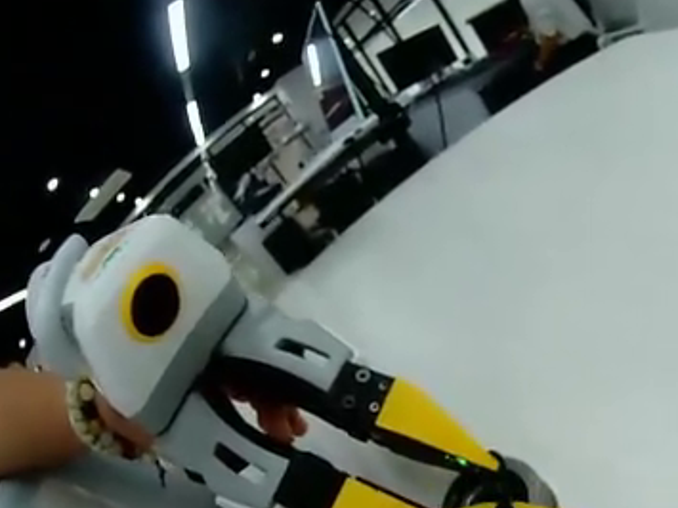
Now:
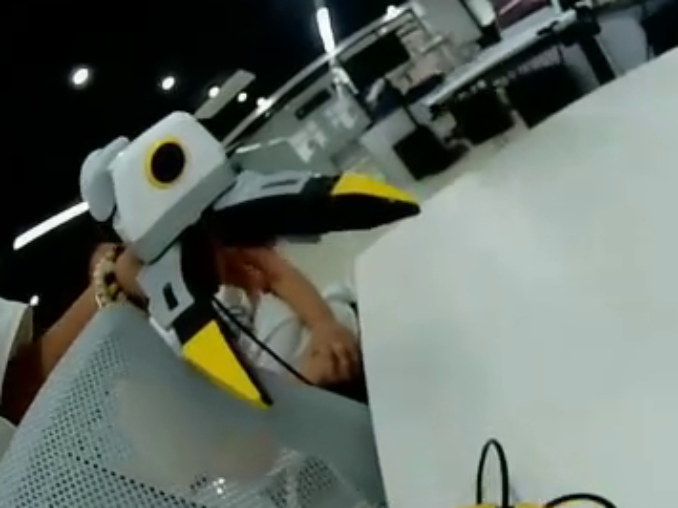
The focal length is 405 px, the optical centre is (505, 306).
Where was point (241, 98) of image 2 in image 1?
[120, 198]
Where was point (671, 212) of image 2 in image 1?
[401, 304]
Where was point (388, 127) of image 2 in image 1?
[257, 221]
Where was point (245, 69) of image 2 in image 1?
[122, 168]
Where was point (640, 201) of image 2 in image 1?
[386, 297]
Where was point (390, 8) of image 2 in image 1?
[256, 96]
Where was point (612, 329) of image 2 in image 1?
hidden
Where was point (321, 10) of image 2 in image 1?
[191, 103]
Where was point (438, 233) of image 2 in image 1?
hidden
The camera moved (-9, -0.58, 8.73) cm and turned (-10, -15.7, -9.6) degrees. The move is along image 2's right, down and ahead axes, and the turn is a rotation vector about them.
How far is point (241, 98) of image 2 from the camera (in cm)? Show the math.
Same point in image 1: (120, 198)
Lens distortion: too large to triangulate
Depth ~ 384.7 cm
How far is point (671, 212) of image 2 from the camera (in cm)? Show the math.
Same point in image 1: (401, 304)
Lens distortion: too large to triangulate
Depth ~ 22.7 cm
